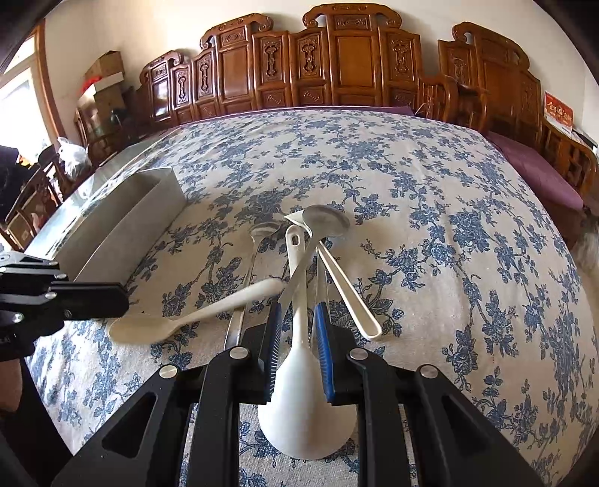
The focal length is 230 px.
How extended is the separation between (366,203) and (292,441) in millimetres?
221

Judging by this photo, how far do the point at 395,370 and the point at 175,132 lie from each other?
0.848 metres

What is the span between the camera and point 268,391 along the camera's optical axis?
0.218 ft

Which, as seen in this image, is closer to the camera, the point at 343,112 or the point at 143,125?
the point at 343,112

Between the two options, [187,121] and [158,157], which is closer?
[158,157]

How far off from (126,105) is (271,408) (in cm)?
230.1

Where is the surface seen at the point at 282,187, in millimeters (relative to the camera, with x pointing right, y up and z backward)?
(-19, 80, -273)

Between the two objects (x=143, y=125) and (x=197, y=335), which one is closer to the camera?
(x=197, y=335)

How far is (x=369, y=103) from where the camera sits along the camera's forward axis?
95.5 centimetres

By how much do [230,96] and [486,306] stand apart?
152.4 cm

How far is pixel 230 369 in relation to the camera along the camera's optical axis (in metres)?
0.068

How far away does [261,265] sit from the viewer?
19.3cm

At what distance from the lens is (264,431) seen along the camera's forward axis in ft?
0.325

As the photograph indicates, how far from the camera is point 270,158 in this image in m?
0.336

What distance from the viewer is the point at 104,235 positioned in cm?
24.9

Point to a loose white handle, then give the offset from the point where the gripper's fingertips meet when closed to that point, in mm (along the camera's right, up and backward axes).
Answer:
(347, 295), offset (34, 7, -28)

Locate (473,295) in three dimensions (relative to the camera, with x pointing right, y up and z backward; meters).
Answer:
(0.141, -0.034, -0.144)

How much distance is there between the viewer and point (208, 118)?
1.248 m
